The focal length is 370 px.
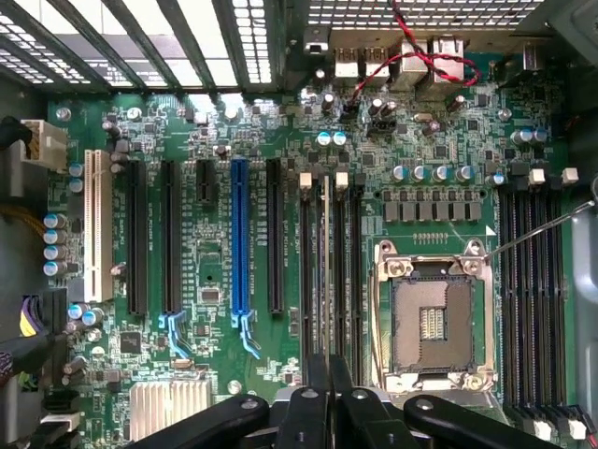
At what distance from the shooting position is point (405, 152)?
0.751 feet

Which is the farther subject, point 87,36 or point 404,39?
point 404,39

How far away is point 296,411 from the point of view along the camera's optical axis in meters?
0.09

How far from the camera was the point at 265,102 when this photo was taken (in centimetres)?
22.7

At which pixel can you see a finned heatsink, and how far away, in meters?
(167, 408), 0.213 meters

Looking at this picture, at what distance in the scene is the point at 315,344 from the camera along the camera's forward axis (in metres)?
0.22

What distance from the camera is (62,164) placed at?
0.21m

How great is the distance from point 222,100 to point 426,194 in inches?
5.46

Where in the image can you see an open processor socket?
[432, 322]

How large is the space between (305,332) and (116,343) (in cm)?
11.4

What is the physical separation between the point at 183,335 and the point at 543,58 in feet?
0.87

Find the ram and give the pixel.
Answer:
(327, 270)

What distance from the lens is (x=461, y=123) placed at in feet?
0.76

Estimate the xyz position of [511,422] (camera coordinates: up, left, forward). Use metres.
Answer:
(-0.120, -0.132, 0.225)

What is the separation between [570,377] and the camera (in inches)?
8.93

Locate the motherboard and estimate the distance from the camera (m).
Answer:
(279, 113), 0.227 m

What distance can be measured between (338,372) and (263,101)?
169 mm

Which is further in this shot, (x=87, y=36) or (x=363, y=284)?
(x=363, y=284)

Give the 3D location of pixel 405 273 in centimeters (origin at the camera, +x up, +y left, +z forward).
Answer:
(-2.7, -6.6, 22.5)

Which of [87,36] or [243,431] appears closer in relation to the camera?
[243,431]

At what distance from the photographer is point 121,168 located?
213mm
